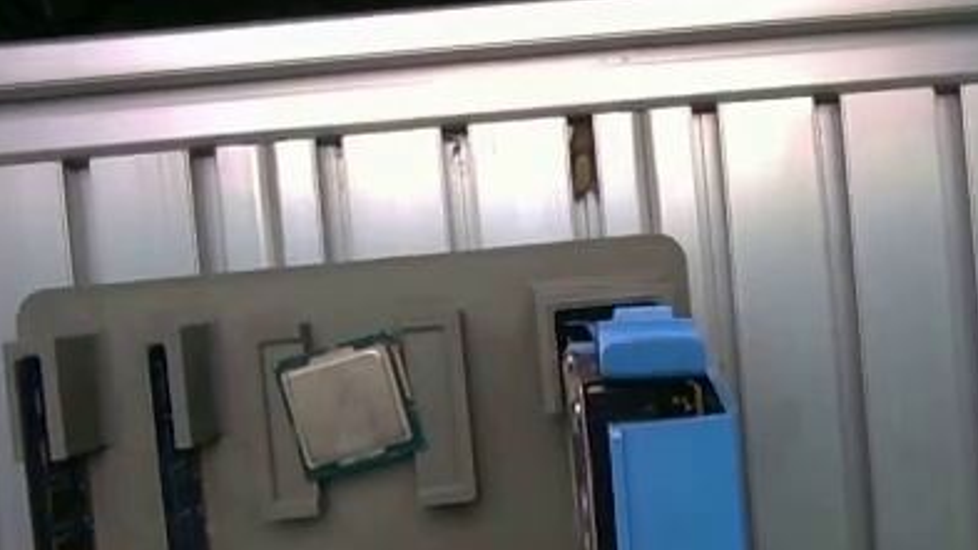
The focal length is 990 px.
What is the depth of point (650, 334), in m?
0.158
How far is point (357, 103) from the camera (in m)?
0.310
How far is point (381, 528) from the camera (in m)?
0.305
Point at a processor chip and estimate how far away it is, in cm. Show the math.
Pixel: (349, 404)
Edge pixels: (292, 423), (407, 391)
Apparent size = sqrt((407 - 292)**2 + (423 - 391)**2) = 119 px
Actual size ~ 3.6 cm
Distance = focal length * actual size / apparent size = 990 * 3.6 / 119 = 29.9 cm
